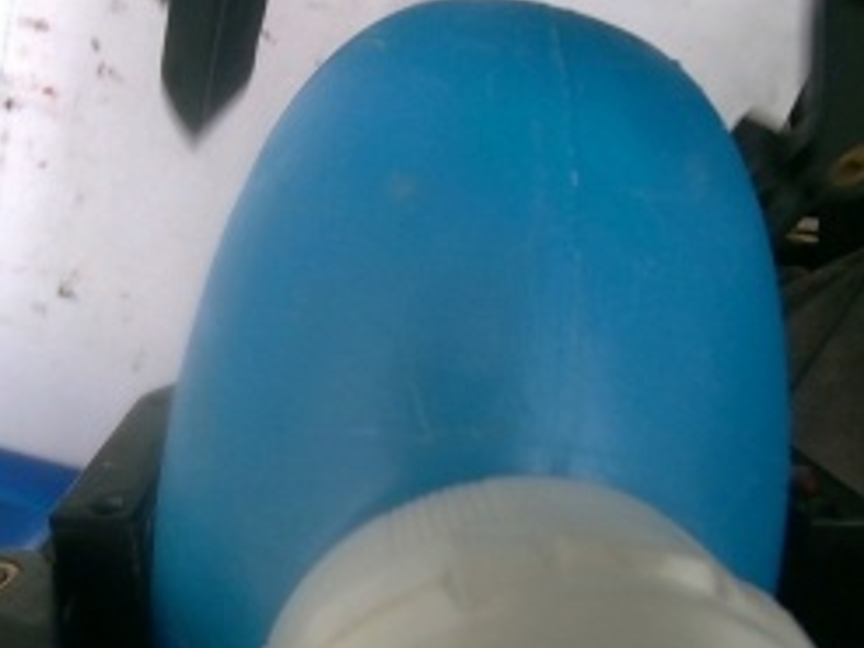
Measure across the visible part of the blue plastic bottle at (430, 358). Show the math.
True size ≈ 7.1 cm
Edges: (166, 458), (765, 232)
Size in the image = √((765 - 166)² + (458 - 232)²) = 640 px
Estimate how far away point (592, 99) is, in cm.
8.0
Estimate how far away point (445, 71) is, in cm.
8.3
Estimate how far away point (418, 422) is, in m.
0.073
